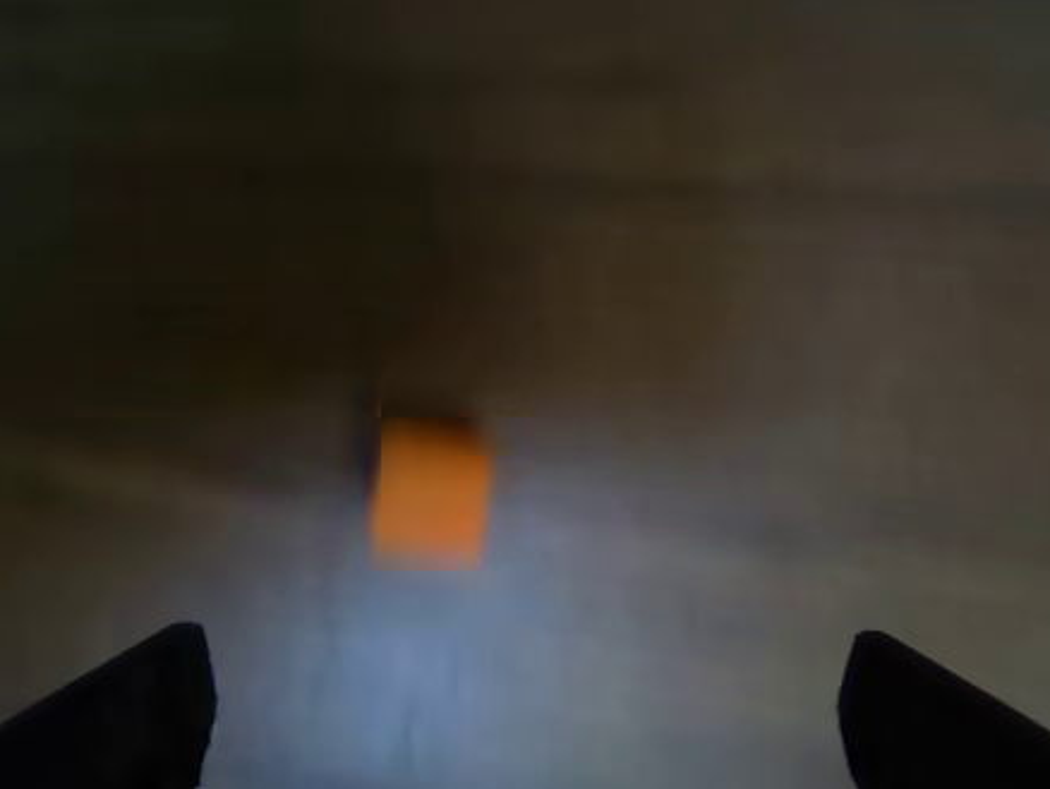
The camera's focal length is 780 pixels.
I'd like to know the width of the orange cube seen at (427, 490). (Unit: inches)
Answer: 1.0 in wide.
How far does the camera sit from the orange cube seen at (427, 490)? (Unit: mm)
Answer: The orange cube seen at (427, 490) sits about 178 mm away.
